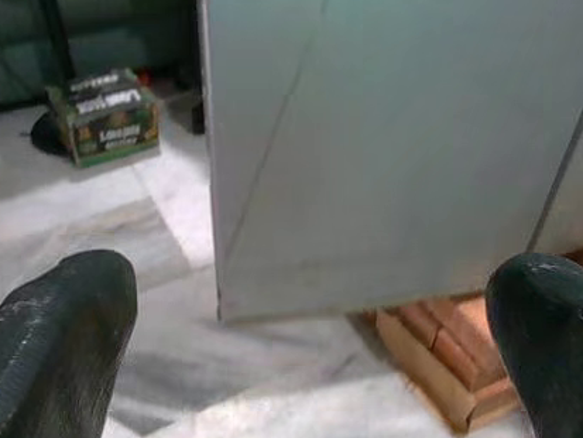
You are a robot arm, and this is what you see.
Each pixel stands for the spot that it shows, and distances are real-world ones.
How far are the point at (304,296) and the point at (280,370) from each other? 25.9cm
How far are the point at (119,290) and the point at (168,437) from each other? 86.4cm
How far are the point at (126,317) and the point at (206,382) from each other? 89.9cm
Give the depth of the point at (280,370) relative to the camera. 96.7cm
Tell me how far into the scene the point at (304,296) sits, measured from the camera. 76.4cm
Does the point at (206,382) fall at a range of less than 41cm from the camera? no
